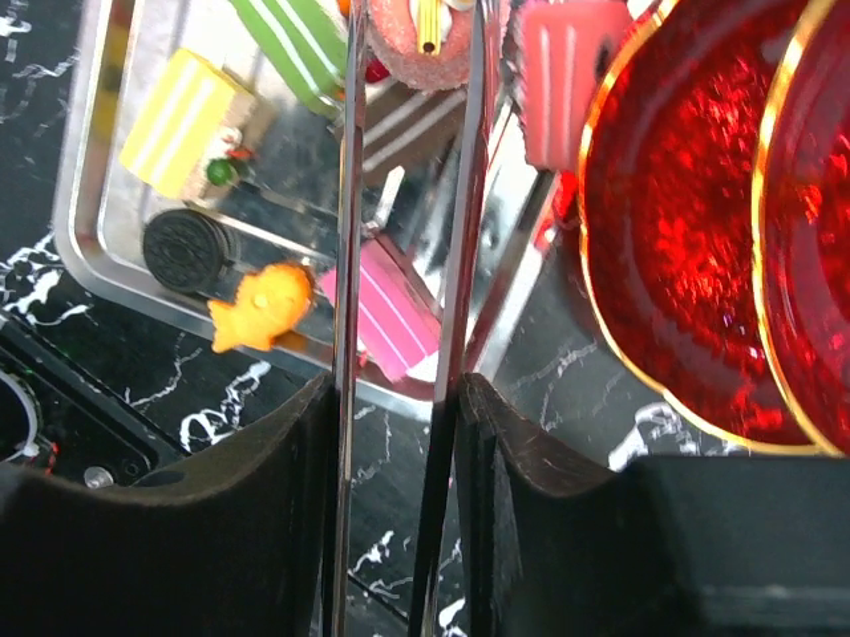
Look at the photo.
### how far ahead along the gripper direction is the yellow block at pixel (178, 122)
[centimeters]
Roughly 15.2 cm ahead of the tips.

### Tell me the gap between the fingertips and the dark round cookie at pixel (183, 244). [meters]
Looks like 0.186 m.

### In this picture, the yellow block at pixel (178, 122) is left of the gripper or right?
Pretty sure it's left.

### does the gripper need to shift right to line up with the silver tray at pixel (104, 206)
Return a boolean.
False

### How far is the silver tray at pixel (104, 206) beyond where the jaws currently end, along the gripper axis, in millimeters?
Estimated 158 mm.

